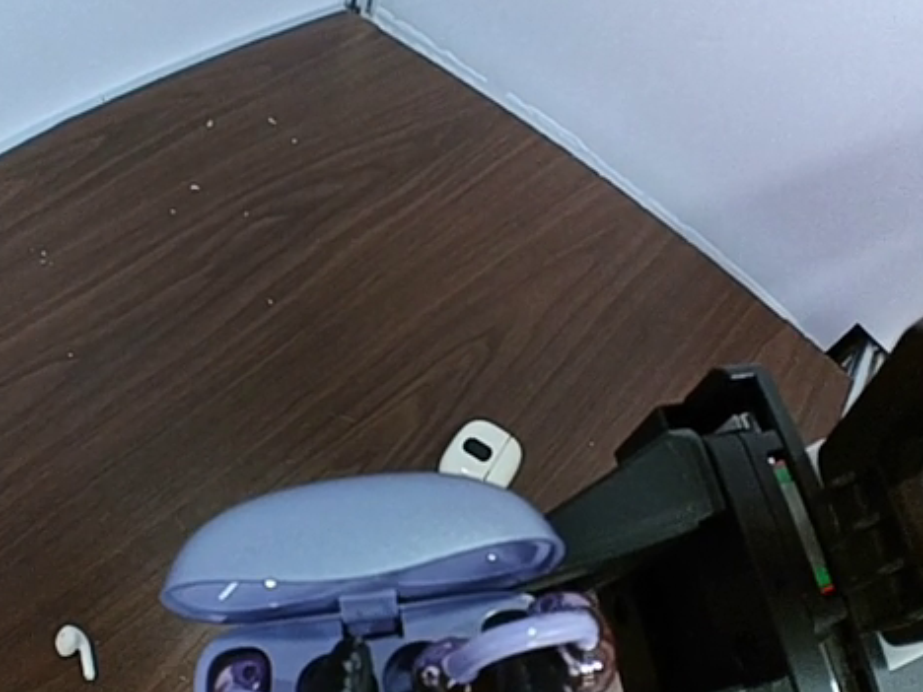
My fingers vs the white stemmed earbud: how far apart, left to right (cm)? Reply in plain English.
Centering the tool tip on the white stemmed earbud calls for a sideways translation of 20.3cm to the left.
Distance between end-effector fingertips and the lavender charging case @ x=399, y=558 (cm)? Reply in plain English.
Distance from the fingertips to the lavender charging case: 2.1cm.
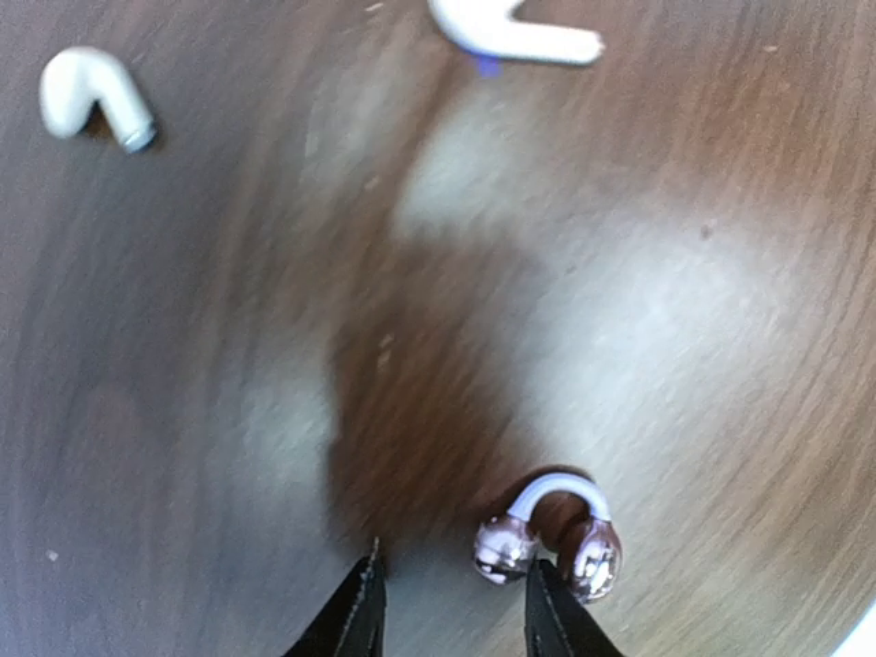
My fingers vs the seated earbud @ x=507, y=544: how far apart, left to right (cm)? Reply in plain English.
Centering the tool tip on the seated earbud @ x=507, y=544 calls for a sideways translation of 1.1cm to the right.
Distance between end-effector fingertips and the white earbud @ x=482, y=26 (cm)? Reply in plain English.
Distance from the fingertips to the white earbud @ x=482, y=26: 11.1cm.
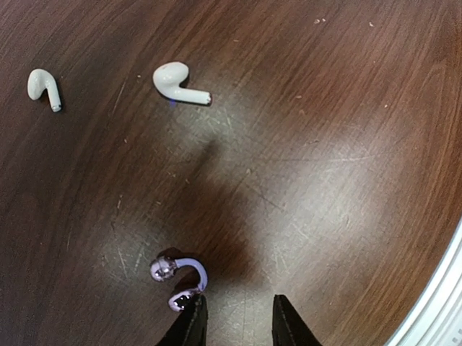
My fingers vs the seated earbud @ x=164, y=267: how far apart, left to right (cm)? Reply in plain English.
Centering the tool tip on the seated earbud @ x=164, y=267 calls for a sideways translation of 3.9cm to the left.
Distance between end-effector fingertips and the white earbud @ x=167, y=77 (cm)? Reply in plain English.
Distance from the fingertips to the white earbud @ x=167, y=77: 11.0cm.
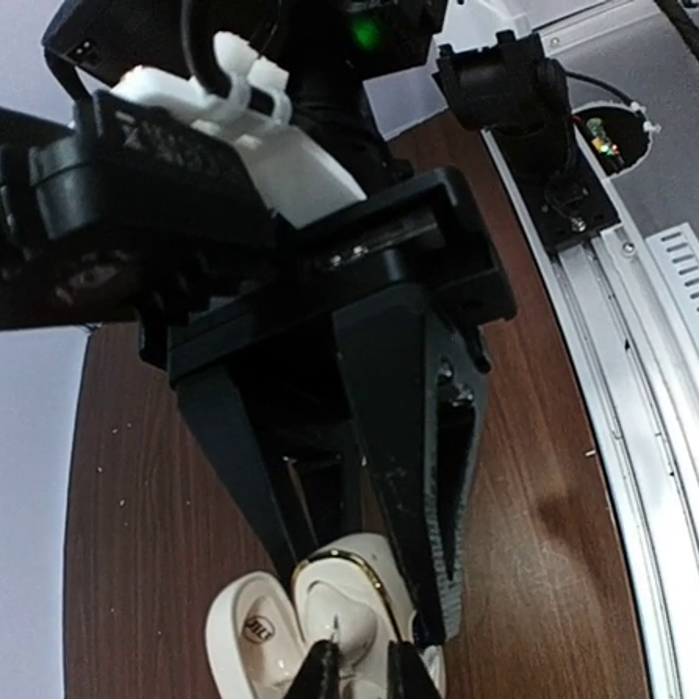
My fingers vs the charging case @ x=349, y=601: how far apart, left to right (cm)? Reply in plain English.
Centering the tool tip on the charging case calls for a sideways translation of 0.3cm to the left.
